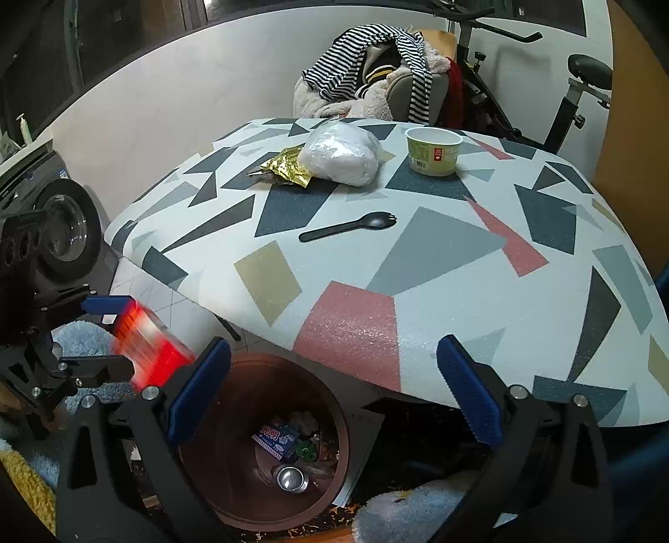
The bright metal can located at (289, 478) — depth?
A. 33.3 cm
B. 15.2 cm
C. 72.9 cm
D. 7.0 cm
A. 33.3 cm
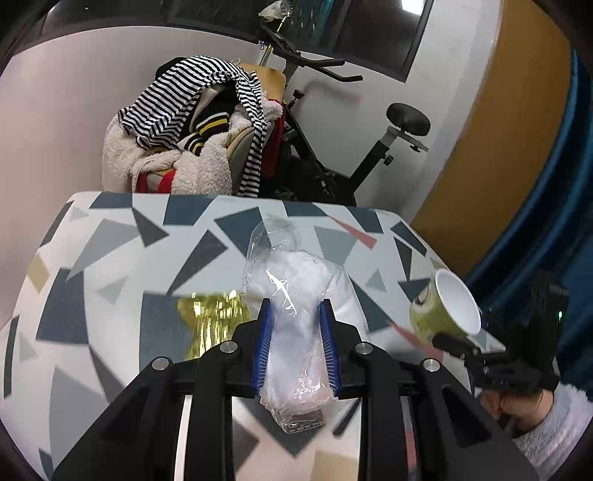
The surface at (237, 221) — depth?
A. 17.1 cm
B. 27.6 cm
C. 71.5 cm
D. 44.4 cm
D. 44.4 cm
